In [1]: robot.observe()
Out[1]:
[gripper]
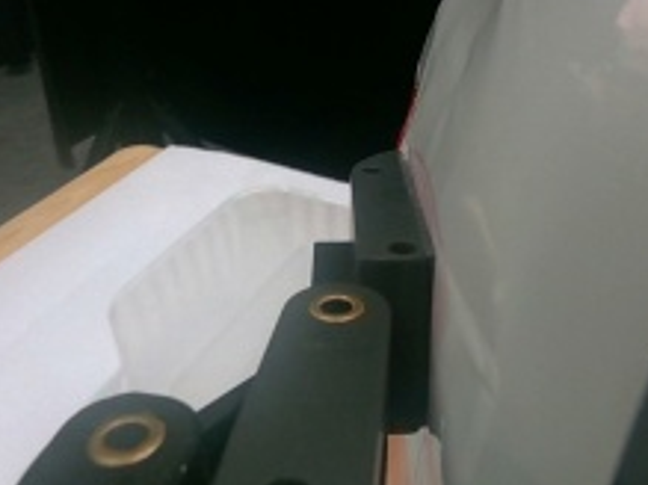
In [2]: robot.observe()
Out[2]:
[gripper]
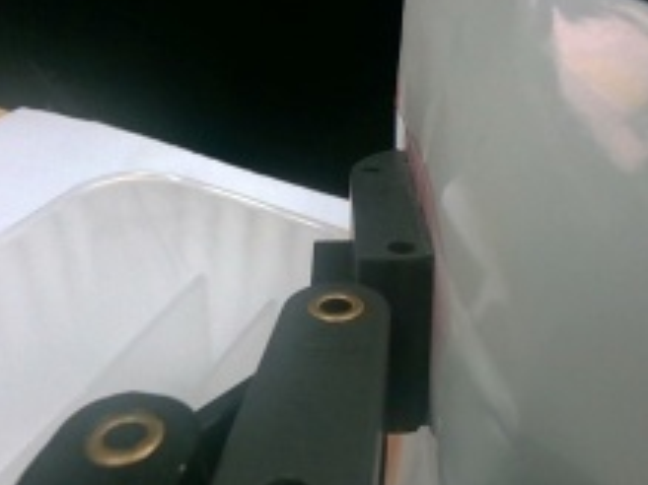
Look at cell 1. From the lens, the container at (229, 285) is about 373 millimetres away.
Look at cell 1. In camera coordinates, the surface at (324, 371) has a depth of 67 millimetres.
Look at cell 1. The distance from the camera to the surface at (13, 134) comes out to 2106 millimetres.
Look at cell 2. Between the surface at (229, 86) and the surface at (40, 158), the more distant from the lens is the surface at (229, 86).
